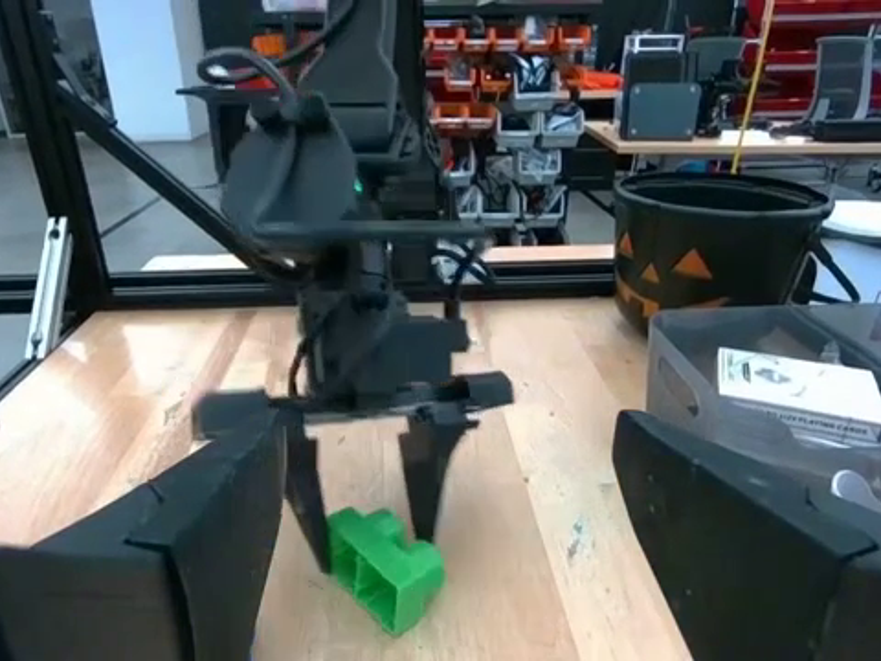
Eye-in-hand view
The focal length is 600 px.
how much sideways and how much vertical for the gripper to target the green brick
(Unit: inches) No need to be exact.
Left 1 inch, down 6 inches
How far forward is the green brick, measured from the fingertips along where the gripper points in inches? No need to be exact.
5 inches
